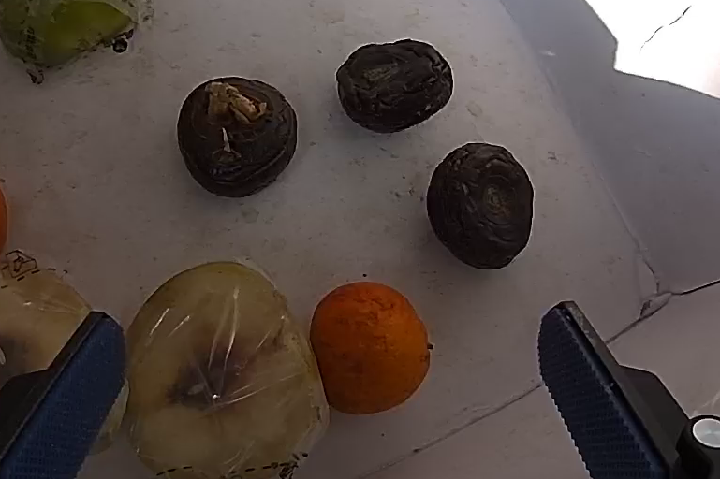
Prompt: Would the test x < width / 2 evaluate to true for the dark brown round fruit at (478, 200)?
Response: no

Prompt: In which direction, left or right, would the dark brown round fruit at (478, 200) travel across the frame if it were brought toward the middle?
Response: left

